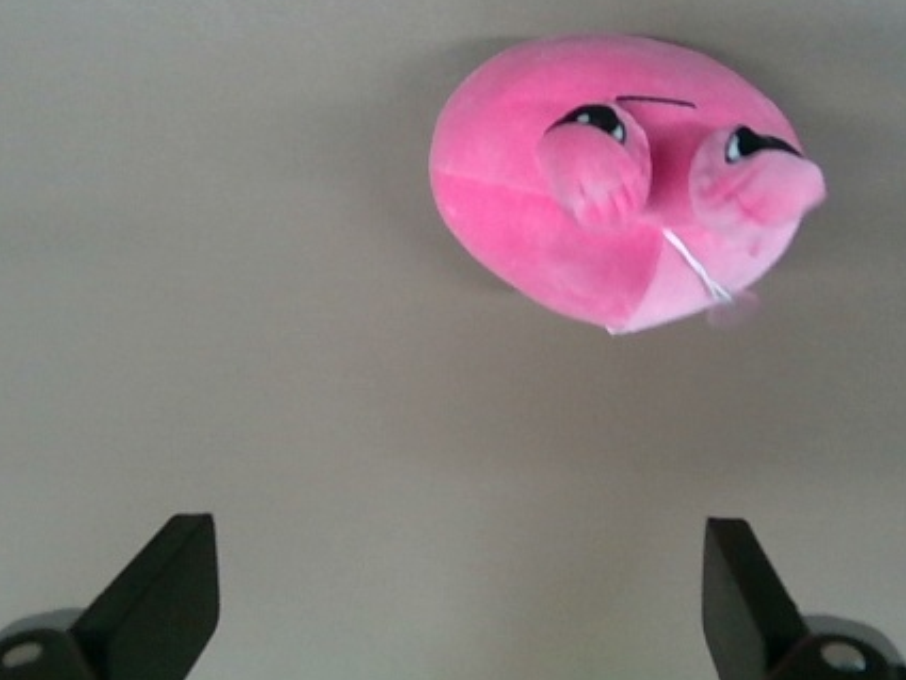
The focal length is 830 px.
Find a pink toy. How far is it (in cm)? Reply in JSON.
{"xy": [612, 171], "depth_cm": 29.8}
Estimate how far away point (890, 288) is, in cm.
52.2
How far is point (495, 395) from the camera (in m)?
0.546
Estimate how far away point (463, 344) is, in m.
0.534
